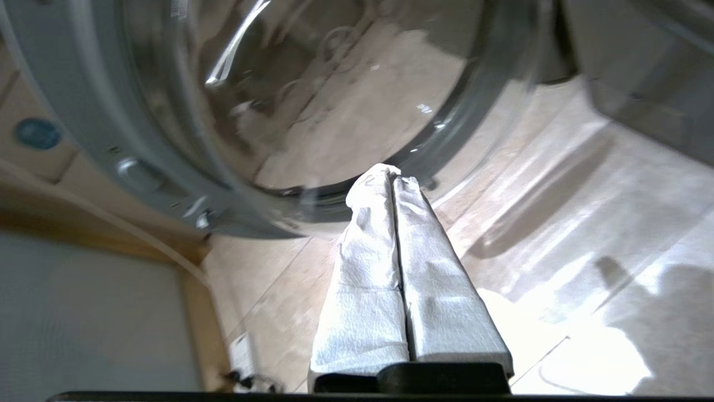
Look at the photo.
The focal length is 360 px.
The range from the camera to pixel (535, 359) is 26 inches.
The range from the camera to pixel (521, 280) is 28 inches.
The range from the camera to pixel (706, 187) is 23 inches.
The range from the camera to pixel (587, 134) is 28 inches.
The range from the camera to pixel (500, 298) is 29 inches.
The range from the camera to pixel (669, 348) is 22 inches.
